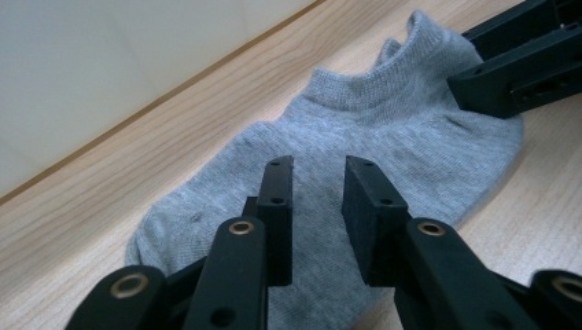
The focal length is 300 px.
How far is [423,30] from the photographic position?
0.350 ft

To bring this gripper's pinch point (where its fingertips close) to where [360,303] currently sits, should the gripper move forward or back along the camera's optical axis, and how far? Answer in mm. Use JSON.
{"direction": "back", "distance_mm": 27}

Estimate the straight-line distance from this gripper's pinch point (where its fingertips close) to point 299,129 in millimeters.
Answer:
22

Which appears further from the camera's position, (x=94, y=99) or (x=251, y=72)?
(x=251, y=72)

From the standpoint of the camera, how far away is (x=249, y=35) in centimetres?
16.1

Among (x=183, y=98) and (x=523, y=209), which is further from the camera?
(x=183, y=98)

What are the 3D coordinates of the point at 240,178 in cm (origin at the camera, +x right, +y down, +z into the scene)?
(-1.7, 0.5, 10.6)

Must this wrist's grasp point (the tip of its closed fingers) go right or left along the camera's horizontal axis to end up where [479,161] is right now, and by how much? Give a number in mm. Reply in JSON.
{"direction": "right", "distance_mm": 57}

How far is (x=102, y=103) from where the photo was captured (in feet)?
0.413

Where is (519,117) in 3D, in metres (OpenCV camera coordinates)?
(0.095, -0.019, 0.121)

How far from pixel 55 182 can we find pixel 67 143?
0.73 inches

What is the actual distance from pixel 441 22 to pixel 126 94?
0.172 meters

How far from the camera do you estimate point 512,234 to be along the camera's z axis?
4.06 inches

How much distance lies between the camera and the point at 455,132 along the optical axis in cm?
11.2

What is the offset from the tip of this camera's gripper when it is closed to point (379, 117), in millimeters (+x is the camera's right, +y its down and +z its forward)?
(24, -25, 4)

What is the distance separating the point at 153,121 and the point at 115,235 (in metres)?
0.057

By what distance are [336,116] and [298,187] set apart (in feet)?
0.116

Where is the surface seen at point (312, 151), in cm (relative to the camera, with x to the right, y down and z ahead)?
(0.8, -0.5, 11.0)

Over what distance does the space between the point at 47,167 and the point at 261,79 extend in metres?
0.104

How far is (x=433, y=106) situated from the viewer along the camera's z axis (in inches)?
4.68

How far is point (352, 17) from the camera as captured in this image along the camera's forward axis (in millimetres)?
180

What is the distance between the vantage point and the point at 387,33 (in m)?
0.168

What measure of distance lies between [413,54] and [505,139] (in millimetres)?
47

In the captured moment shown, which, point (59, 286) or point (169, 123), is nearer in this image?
point (59, 286)

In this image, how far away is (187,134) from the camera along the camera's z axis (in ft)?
0.455
